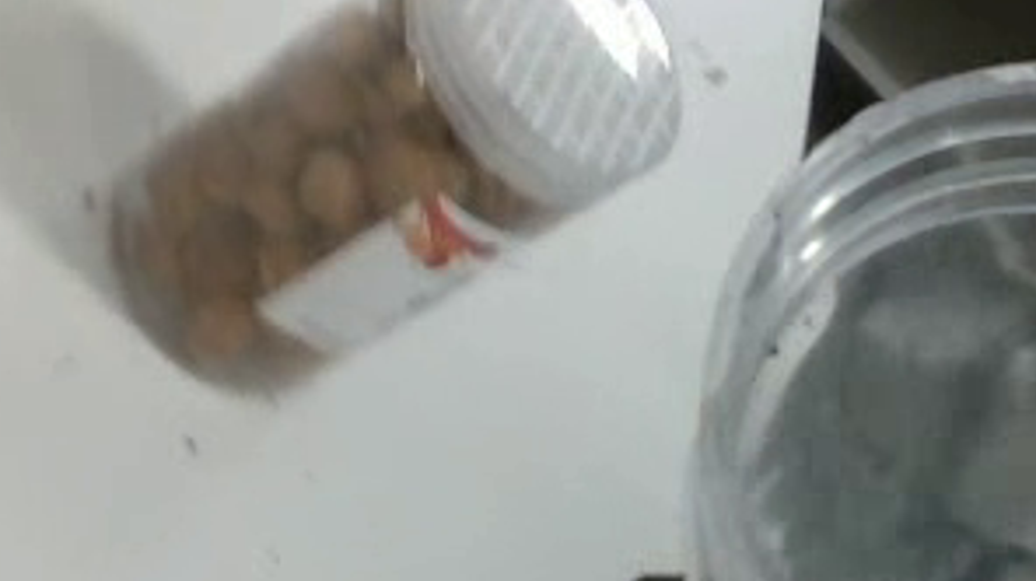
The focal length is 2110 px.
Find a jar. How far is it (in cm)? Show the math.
Location: (488, 89)
Endpoints: (301, 39), (479, 268)
Size in the image = sqrt((479 - 301)^2 + (268 - 39)^2) = 290 px
Real size: about 6.0 cm
Depth = focal length * real size / size in the image = 2110 * 6.0 / 290 = 43.7 cm
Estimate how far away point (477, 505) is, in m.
0.53
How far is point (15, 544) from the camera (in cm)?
43.0
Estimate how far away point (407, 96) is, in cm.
41.8
